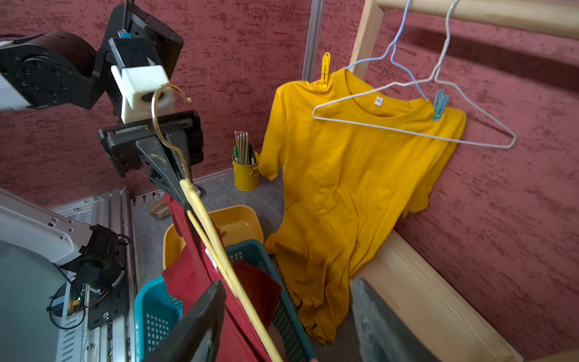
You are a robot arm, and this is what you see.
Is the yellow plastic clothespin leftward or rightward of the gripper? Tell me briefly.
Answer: Easy: right.
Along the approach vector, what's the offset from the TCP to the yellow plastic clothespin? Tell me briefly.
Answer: The yellow plastic clothespin: 376 mm.
